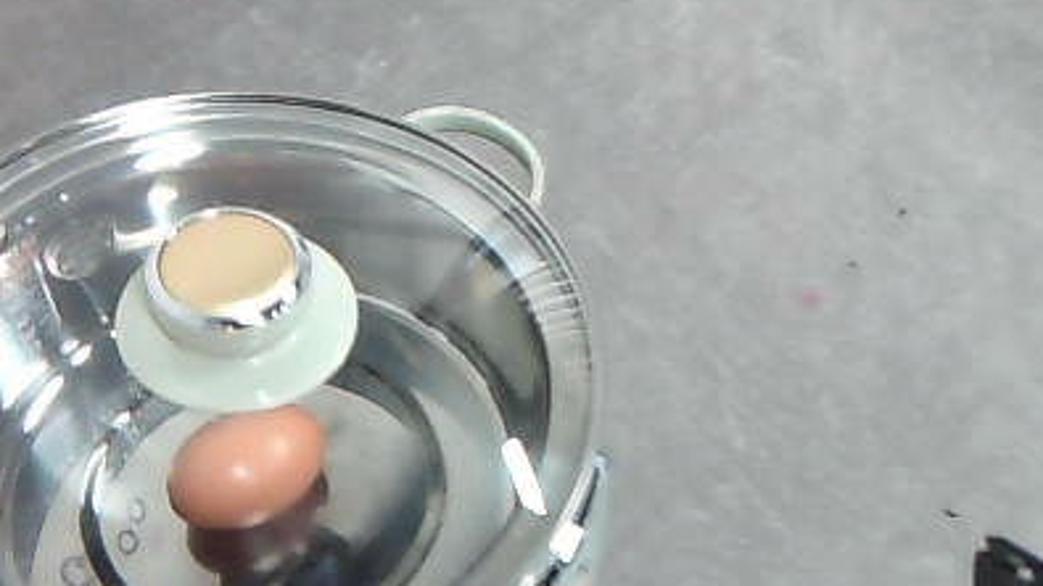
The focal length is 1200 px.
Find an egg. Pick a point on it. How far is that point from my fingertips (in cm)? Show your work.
Where the fingertips would meet: at (651, 583), depth ≈ 13.3 cm
Egg: at (249, 465), depth ≈ 42.5 cm
Forward = object depth - fingertip depth = 42.5 - 13.3 = 29.2 cm
Right of the fingertips ≈ -14.2 cm
Down from the fingertips ≈ 1.7 cm
Distance = √(forward² + right² + down²) = √(29.2² + (-14.2)² + 1.7²) = 32.5 cm
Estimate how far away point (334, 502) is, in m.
0.498
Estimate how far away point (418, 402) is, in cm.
52.1
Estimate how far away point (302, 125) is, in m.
0.463
